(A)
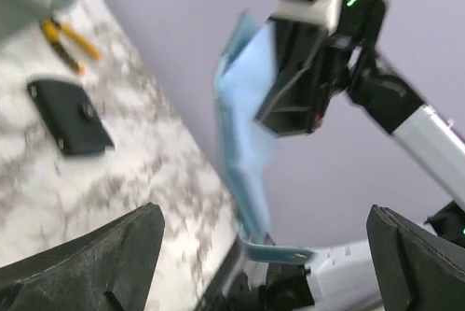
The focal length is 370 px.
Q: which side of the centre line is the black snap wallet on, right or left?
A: left
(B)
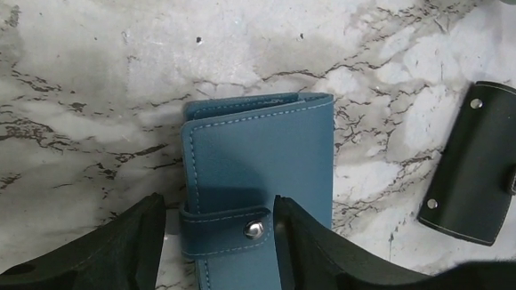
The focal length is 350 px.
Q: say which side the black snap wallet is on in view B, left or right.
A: right
